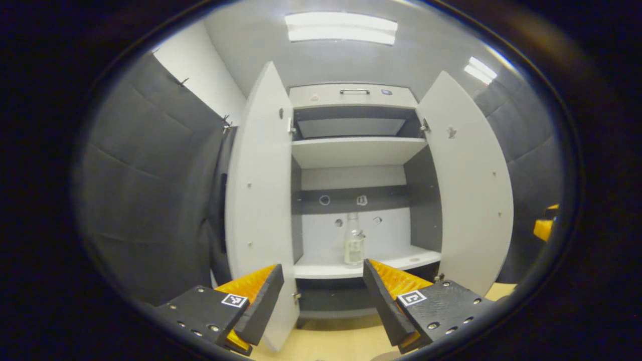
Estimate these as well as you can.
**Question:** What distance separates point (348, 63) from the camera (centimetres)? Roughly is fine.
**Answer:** 151 centimetres

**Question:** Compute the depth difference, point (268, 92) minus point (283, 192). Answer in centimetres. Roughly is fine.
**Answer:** -11 centimetres

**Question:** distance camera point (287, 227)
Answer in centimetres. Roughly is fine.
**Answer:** 43 centimetres

